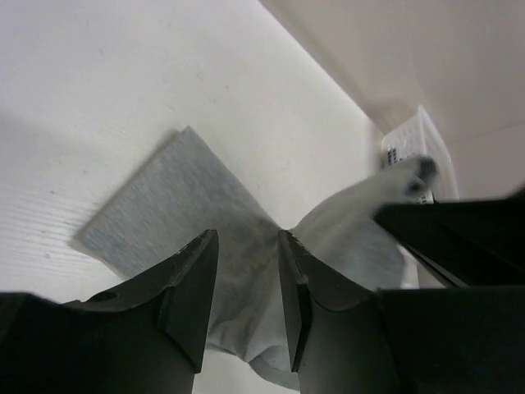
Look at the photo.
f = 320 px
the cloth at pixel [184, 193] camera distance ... 31.6 cm
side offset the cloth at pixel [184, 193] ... left by 6.6 cm
